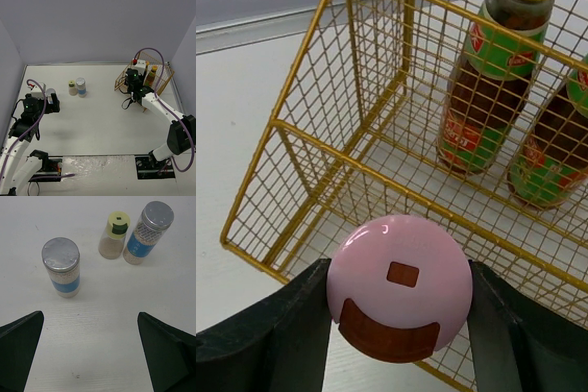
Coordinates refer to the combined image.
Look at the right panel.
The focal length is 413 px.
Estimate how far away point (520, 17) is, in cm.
18.8
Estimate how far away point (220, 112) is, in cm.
40.2
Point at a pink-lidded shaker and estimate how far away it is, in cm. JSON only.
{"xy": [401, 276], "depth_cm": 13.0}
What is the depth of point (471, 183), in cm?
34.2
